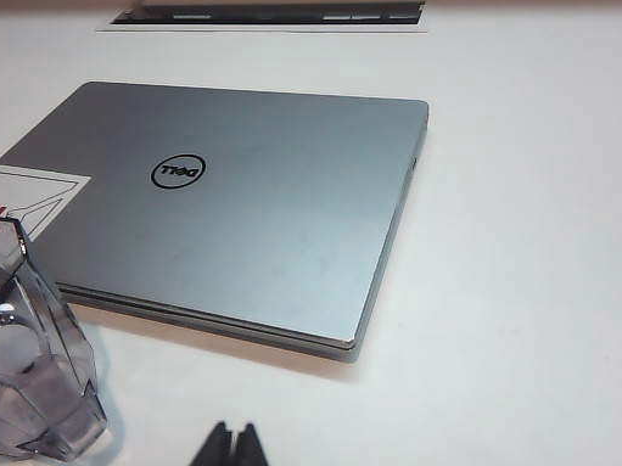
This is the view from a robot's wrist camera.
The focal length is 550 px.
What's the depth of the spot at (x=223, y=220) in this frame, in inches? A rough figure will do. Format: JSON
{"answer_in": 14}
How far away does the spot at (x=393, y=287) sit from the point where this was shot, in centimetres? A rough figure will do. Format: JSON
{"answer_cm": 32}
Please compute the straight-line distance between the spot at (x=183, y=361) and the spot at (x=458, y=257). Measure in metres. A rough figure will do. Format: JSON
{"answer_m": 0.17}
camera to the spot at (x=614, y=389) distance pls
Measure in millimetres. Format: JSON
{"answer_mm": 266}
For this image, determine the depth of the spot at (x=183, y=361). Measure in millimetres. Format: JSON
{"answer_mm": 304}
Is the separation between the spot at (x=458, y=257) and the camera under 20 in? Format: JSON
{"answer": true}
